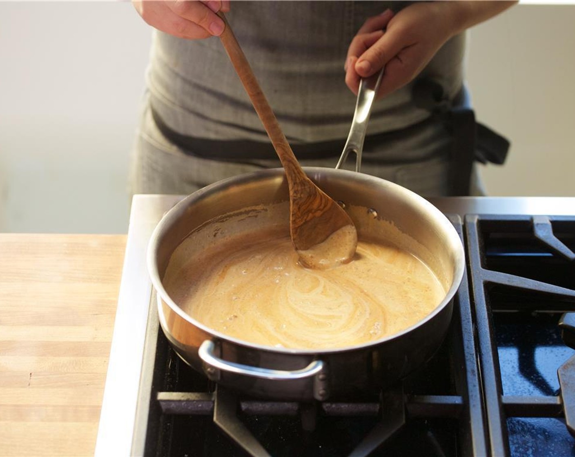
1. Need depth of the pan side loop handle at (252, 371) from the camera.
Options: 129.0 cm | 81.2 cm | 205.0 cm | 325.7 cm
81.2 cm
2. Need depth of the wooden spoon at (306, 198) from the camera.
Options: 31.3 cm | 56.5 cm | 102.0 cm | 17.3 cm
102.0 cm
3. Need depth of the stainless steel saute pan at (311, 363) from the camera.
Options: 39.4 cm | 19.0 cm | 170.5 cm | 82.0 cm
82.0 cm
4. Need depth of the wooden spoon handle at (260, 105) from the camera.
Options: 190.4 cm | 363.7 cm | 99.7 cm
99.7 cm
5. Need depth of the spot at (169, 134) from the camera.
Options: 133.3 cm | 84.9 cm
133.3 cm
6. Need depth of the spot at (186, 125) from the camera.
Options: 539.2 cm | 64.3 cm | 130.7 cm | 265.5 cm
130.7 cm
